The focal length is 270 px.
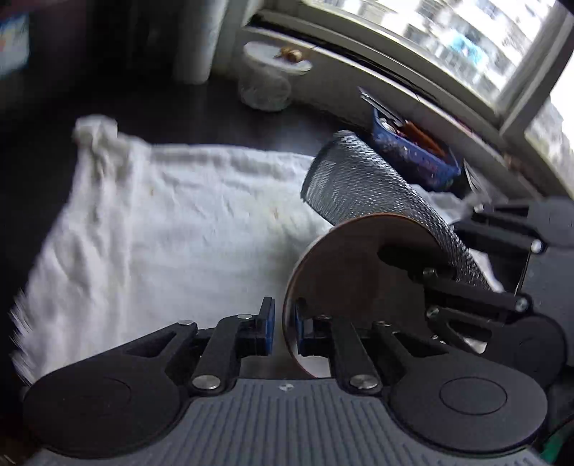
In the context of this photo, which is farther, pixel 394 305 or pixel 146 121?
pixel 146 121

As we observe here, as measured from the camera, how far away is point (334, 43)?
379 mm

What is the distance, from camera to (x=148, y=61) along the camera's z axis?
34.6 centimetres

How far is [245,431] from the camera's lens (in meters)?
0.044

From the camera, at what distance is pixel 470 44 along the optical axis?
1.086 feet

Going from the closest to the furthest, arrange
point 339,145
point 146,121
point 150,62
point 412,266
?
1. point 412,266
2. point 339,145
3. point 146,121
4. point 150,62

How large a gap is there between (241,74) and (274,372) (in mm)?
370

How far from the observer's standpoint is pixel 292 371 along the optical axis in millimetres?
166

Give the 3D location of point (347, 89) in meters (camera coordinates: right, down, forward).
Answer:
(0.104, -0.249, 0.389)

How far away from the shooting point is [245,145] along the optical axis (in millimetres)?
302

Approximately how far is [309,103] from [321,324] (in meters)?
0.415

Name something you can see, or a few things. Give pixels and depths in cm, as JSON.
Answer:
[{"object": "white towel", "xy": [161, 215], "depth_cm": 20.9}, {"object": "brown bowl", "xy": [341, 280], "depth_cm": 15.9}]

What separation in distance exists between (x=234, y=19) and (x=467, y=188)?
467 millimetres

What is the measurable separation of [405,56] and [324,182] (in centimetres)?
41.2

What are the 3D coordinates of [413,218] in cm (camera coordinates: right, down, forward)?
(7.8, -1.2, 14.9)

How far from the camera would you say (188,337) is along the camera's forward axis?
8.1cm

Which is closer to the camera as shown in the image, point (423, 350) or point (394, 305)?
point (423, 350)

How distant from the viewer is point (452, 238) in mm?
142
